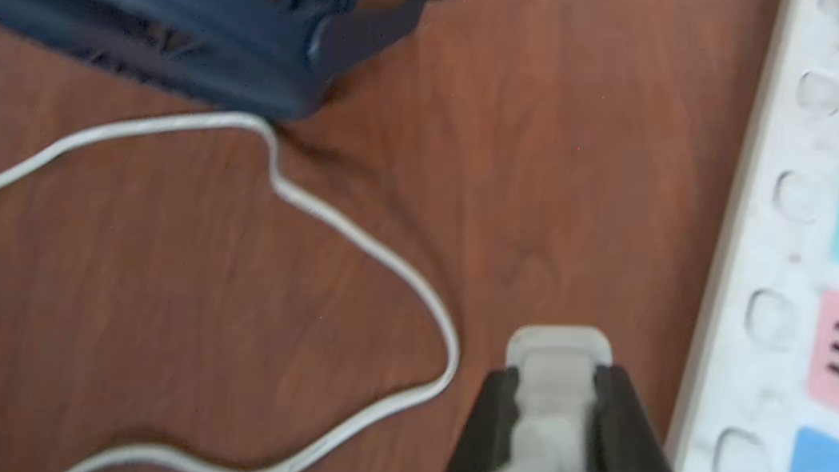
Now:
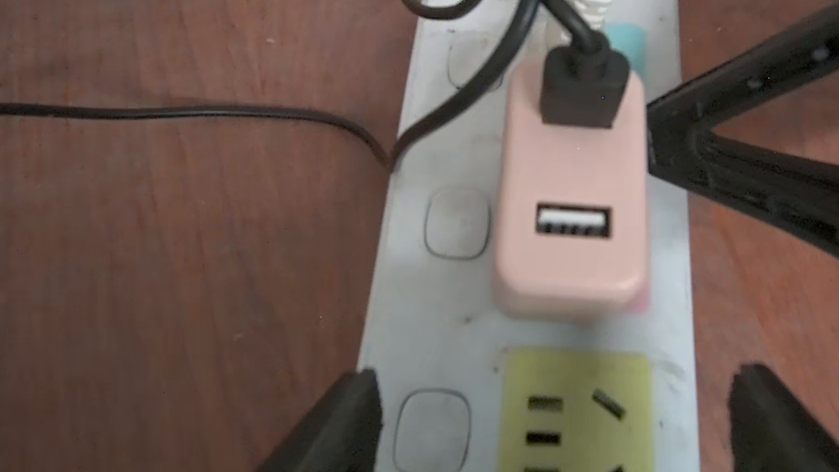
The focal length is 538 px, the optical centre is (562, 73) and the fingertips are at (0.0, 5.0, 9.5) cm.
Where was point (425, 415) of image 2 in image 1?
[814, 84]
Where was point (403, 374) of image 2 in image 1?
[802, 63]
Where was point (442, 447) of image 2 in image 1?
[824, 100]
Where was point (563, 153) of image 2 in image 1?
out of view
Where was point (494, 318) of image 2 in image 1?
out of view
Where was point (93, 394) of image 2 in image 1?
[610, 54]
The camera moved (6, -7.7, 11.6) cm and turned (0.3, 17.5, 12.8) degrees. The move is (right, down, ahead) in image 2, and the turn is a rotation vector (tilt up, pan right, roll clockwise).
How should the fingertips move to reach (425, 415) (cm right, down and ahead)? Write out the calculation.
Same point in image 1: (814, 84)
Lens distortion: small
Without the rotation = (814, 84) rotated by (-0.3, -17.5, -12.8) degrees = (632, 52)
Disparity in y = 52 - 415 = -363 px
Pixels from centre = 52 - 73 = -21 px
Depth = (focal length * move down - pixels from centre * move ahead) / disparity = (538 * (-7.7) - (-21) * 11.6) / (-363) = (-4142.6 - (-243.6)) / (-363) = -3899 / (-363) = 10.7 cm
Right of the camera ~ -2.7 cm
Down from the camera ~ 6.4 cm
Offset = (right, down, depth) - fingertips = (-2.7, 6.4, 10.7) - (0.0, 5.0, 9.5) = (-2.7, 1.4, 1.2) cm
Is that point where the fingertips would close? maybe
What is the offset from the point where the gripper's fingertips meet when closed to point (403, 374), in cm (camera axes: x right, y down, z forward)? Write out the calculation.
Same point in image 1: (802, 63)
Lens distortion: small
Without the rotation = (802, 63) rotated by (-0.3, -17.5, -12.8) degrees = (618, 35)
Disparity in y = 35 - 374 = -339 px
Pixels from centre = 35 - 73 = -38 px
Depth = (focal length * move down - pixels from centre * move ahead) / disparity = (538 * (-7.7) - (-38) * 11.6) / (-339) = (-4142.6 - (-440.8)) / (-339) = -3701.8 / (-339) = 10.9 cm
Right of the camera ~ -3.2 cm
Down from the camera ~ 5.7 cm
Offset = (right, down, depth) - fingertips = (-3.2, 5.7, 10.9) - (0.0, 5.0, 9.5) = (-3.2, 0.7, 1.4) cm
Is that point where the fingertips would close? maybe
